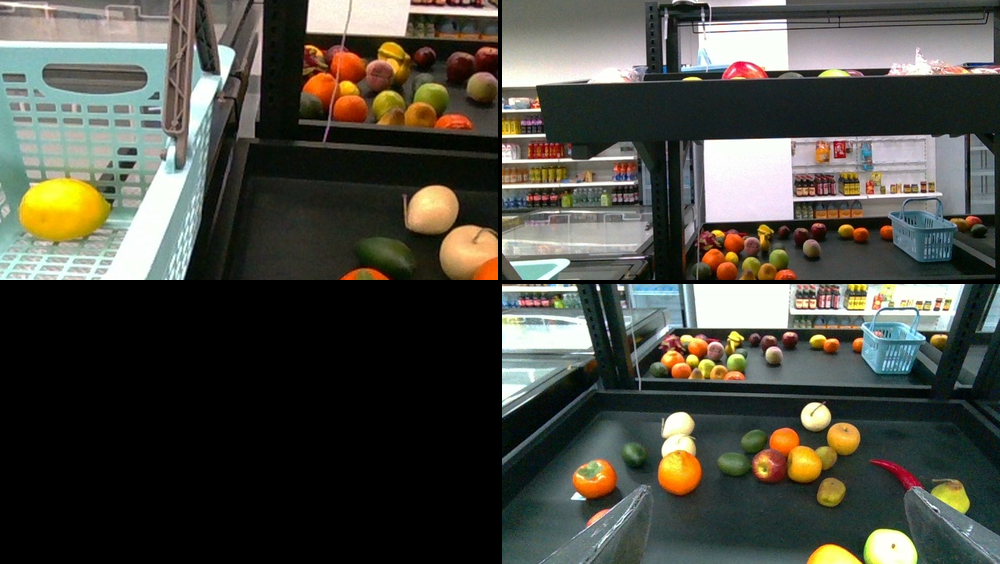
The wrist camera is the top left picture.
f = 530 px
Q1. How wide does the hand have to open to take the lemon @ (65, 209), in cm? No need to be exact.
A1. roughly 6 centimetres

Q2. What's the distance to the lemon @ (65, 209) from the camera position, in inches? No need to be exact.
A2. It's roughly 20 inches from the lens.

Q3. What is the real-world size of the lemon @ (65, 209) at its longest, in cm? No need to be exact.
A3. It's 9 centimetres long.

